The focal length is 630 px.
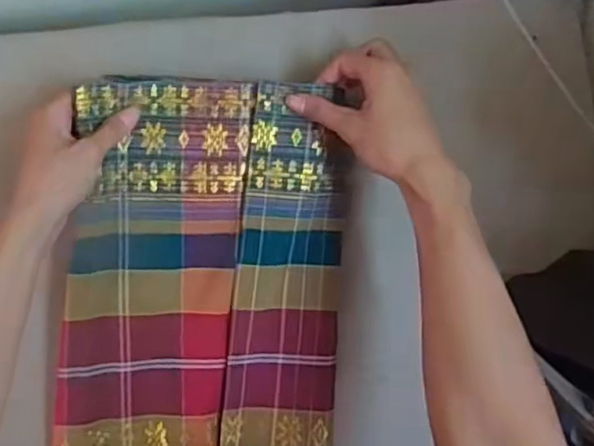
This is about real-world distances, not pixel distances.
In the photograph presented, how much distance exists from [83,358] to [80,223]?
0.118 m

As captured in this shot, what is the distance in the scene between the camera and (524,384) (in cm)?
42.8

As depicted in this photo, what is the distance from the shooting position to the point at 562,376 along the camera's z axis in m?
0.549

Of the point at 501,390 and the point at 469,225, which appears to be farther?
the point at 469,225

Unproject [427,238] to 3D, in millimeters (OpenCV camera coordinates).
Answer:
(94, 11, 472)

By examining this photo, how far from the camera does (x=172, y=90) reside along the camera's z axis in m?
0.540

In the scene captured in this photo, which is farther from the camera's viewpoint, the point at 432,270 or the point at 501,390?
the point at 432,270

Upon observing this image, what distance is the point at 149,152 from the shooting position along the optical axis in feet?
1.783

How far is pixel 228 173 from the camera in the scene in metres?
0.557

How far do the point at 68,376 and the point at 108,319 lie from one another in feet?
0.192

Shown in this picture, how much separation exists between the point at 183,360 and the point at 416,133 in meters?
0.283

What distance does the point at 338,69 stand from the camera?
0.544 metres

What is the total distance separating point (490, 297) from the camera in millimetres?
452

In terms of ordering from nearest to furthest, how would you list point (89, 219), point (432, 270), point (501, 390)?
point (501, 390) → point (432, 270) → point (89, 219)

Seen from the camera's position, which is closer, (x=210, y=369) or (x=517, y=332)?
(x=517, y=332)

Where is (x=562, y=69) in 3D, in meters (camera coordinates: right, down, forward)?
(0.274, -0.161, 0.679)

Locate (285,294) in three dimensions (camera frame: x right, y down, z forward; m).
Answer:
(-0.012, 0.065, 0.578)

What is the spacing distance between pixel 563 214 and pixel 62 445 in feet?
1.738

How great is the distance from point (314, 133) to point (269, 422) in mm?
267

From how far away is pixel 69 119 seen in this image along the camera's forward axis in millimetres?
499

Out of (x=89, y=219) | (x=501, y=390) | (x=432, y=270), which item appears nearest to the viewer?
(x=501, y=390)

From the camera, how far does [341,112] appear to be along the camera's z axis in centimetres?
52.4

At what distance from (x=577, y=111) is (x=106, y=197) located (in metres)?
0.470
